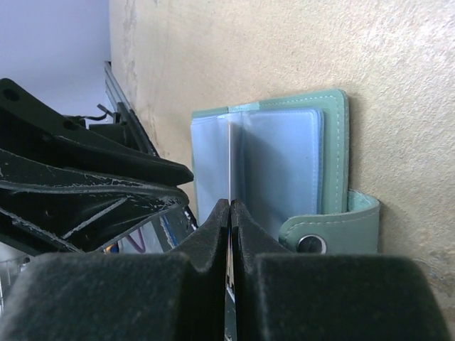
- What is the distance between the camera and the card at (229, 157)?
a. 64.1 cm
b. 17.7 cm
c. 33.7 cm
- b
